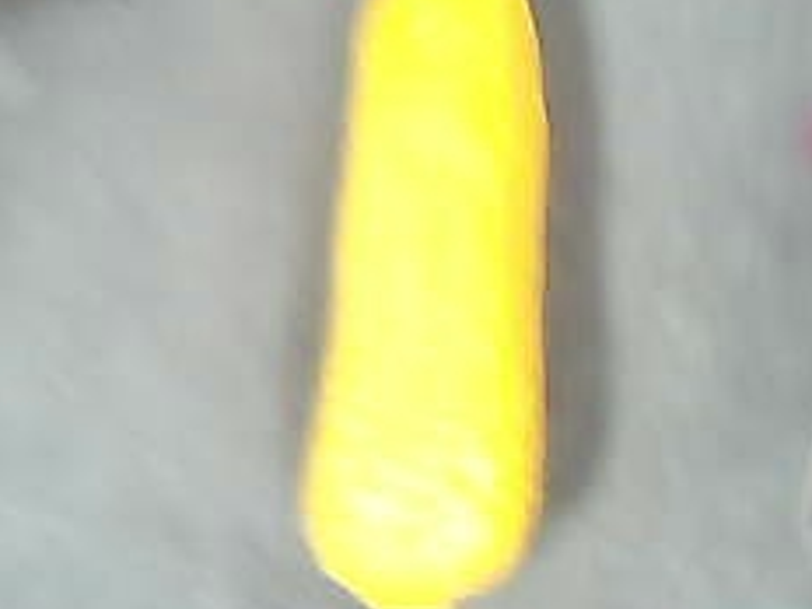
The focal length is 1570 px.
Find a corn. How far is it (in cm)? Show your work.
Location: (435, 194)
Endpoints: (334, 258), (539, 281)
Span in pixels = sqrt((539 - 334)**2 + (281 - 258)**2) = 206 px
Physical span ~ 3.9 cm
Depth = focal length * physical span / span in pixels = 1570 * 3.9 / 206 = 29.7 cm
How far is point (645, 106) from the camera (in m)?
0.32
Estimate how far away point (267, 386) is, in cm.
32.6
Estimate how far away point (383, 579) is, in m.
0.29
